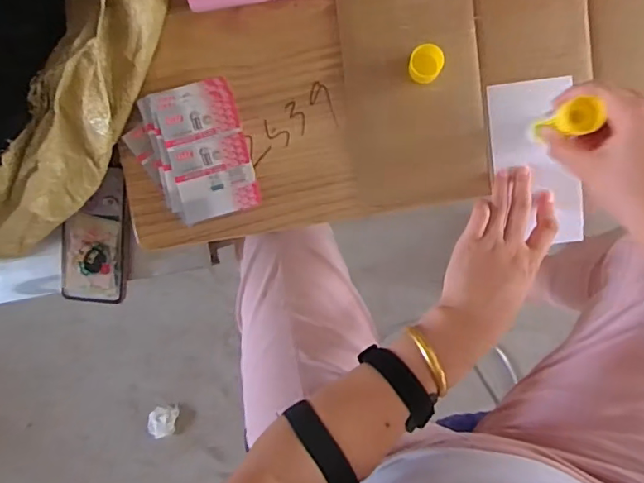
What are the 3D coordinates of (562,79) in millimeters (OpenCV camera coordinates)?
(230, -155, 496)

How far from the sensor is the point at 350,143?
0.526m

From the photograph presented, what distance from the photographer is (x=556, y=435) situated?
516mm

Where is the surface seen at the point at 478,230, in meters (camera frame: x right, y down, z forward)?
(0.143, -0.010, 0.474)

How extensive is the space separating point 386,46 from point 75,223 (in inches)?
16.57

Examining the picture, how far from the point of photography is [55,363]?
4.125ft

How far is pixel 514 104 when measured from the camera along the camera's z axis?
506 millimetres

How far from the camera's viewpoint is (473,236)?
47.5cm

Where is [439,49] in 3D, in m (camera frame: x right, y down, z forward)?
(0.111, -0.180, 0.485)

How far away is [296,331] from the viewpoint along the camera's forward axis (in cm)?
55.7

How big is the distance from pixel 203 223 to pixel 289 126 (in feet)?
0.444

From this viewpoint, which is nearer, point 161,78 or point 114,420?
point 161,78

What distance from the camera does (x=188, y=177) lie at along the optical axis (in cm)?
53.4

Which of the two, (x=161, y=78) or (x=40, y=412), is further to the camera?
(x=40, y=412)

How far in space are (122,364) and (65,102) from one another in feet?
2.772

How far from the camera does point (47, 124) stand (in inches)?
17.53

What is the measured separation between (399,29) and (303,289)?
29.2 centimetres

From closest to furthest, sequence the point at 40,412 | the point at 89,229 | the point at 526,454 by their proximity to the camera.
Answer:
the point at 526,454 → the point at 89,229 → the point at 40,412

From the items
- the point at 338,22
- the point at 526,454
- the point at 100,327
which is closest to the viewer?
the point at 526,454

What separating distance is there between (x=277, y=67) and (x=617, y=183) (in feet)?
1.088

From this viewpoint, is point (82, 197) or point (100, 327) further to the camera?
point (100, 327)

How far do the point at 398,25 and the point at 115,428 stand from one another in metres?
1.126

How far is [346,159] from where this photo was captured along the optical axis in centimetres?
53.2
